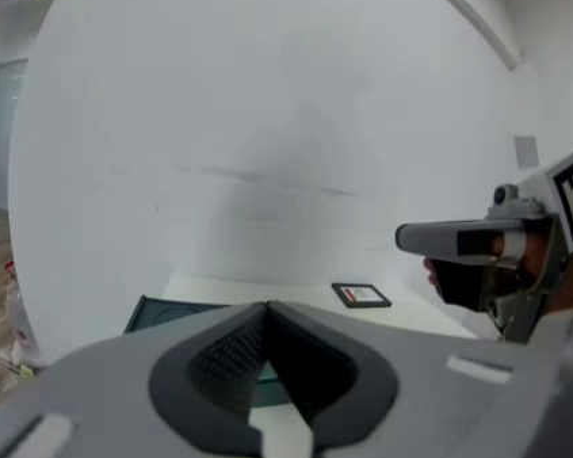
> Depth of the spot at (291, 172) from the viewer, in centimeters? Answer in JSON.
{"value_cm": 51.1}
> How much deeper does the spot at (417, 202) sit in the image than the spot at (121, 306), in centimeters? Answer in JSON.
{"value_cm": 20.3}
> camera distance: the spot at (347, 306) less than the spot at (140, 167)? Answer in JSON.
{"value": false}
> What's the depth of the spot at (205, 98) in this frame, in centimeters? Answer in JSON.
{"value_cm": 39.7}
> If I'm looking through this camera, how far away is the spot at (191, 262), in centimeters? Answer in JSON.
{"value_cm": 49.6}
